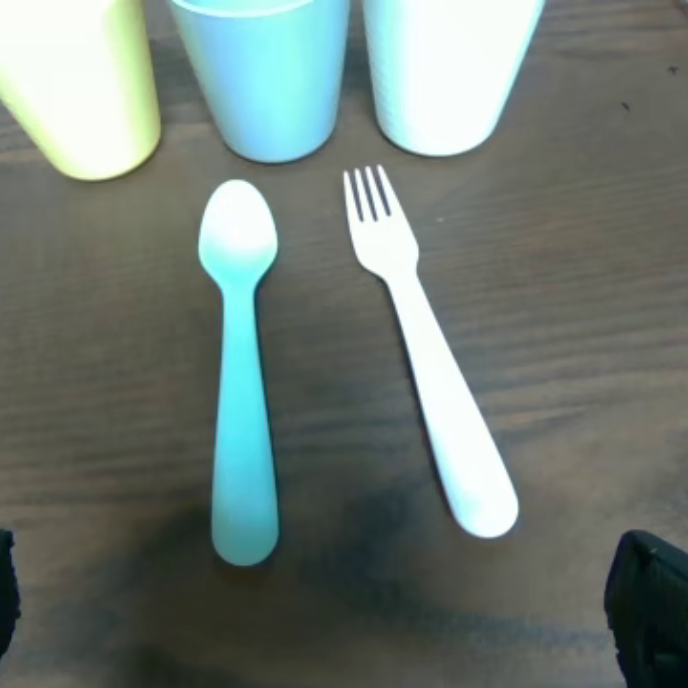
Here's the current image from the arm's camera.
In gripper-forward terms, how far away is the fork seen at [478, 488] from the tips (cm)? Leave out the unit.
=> 9.2
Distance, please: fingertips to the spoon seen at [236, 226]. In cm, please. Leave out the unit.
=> 19.1
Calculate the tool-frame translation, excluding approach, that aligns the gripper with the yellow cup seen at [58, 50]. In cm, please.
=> 9.0 left, 7.0 up
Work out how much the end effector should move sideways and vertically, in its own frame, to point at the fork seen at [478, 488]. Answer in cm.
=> 5.9 right, 6.0 down
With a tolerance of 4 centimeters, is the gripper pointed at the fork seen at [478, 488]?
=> No
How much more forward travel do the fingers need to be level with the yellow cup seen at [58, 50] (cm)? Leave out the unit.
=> 18.1
